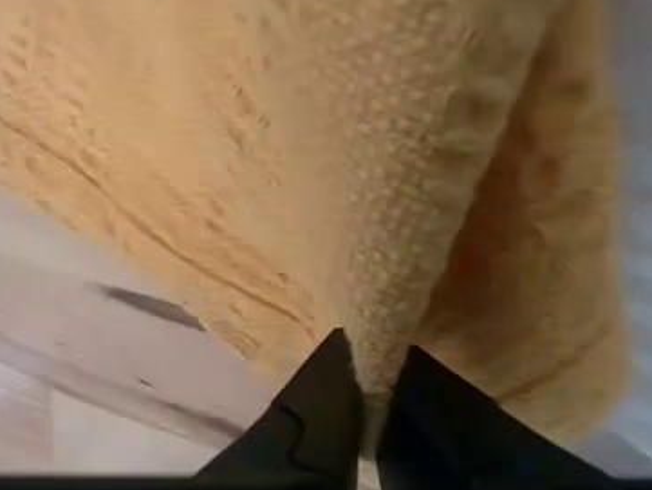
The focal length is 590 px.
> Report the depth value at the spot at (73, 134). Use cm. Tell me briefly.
In camera coordinates, the spot at (73, 134) has a depth of 15.6 centimeters.
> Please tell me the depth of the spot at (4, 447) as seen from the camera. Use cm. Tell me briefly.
The spot at (4, 447) has a depth from the camera of 20.7 centimeters.
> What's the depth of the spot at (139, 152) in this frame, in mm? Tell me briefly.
The estimated depth of the spot at (139, 152) from the camera is 150 millimeters.
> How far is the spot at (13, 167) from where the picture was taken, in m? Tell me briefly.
Measured from the camera, the spot at (13, 167) is 0.166 meters away.
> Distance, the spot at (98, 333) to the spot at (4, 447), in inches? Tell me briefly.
The 3D distance between the spot at (98, 333) and the spot at (4, 447) comes to 2.9 inches.
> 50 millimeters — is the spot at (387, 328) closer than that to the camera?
nope
